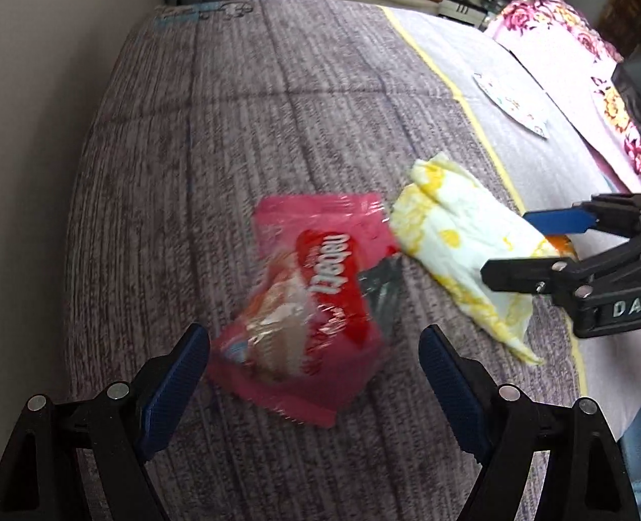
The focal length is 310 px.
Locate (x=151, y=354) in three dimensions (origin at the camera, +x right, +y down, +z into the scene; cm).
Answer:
(-8.4, 4.8, 13.4)

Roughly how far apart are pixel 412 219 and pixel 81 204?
0.208 meters

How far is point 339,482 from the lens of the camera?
126 mm

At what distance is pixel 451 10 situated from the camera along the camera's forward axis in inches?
41.49

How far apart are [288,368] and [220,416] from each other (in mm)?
51

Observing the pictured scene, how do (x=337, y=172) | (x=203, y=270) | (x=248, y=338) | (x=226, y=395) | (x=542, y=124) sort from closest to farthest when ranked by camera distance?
(x=248, y=338) < (x=226, y=395) < (x=203, y=270) < (x=337, y=172) < (x=542, y=124)

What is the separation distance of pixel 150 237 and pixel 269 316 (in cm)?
9.3

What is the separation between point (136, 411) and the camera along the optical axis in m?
0.065

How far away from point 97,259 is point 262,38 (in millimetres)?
252

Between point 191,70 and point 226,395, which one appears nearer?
point 226,395

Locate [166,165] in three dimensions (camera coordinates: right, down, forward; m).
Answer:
(-0.099, -0.061, 0.176)

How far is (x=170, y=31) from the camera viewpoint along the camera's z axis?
23.8cm

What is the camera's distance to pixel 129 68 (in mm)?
206

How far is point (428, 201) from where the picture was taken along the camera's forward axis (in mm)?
180

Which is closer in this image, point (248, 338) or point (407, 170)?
point (248, 338)

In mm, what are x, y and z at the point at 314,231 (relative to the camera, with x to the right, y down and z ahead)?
(-3, -13, 142)

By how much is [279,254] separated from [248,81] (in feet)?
0.549

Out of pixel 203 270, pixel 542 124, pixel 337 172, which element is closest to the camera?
pixel 203 270

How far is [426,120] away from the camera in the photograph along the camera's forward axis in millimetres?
233

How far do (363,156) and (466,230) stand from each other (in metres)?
0.086

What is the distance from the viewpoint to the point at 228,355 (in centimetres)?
11.6

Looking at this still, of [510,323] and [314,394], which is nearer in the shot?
[314,394]

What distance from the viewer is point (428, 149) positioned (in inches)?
8.67
